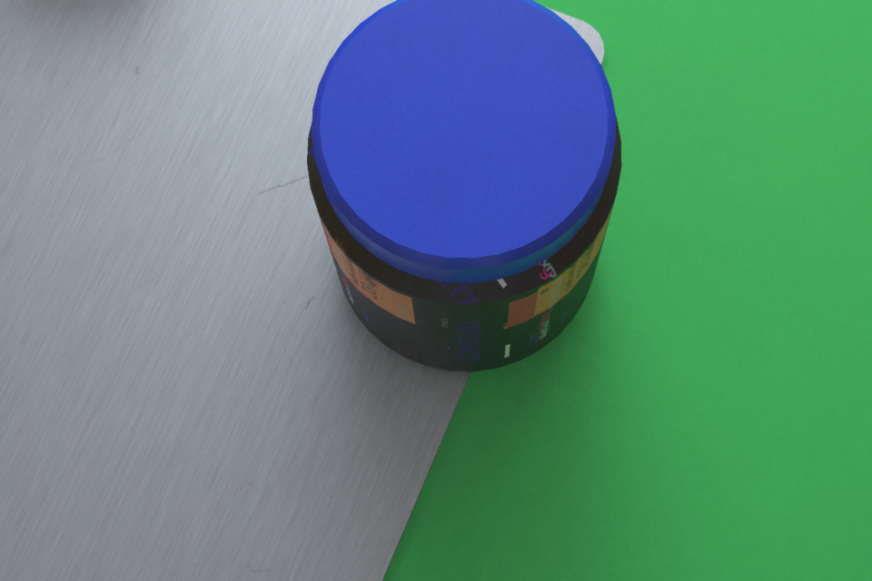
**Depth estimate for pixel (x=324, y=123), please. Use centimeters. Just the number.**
33.5

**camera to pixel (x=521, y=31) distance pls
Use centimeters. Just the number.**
34.0

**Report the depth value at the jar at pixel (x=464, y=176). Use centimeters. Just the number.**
33.1

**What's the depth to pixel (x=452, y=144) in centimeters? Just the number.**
33.3

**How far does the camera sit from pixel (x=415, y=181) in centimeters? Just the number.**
33.1

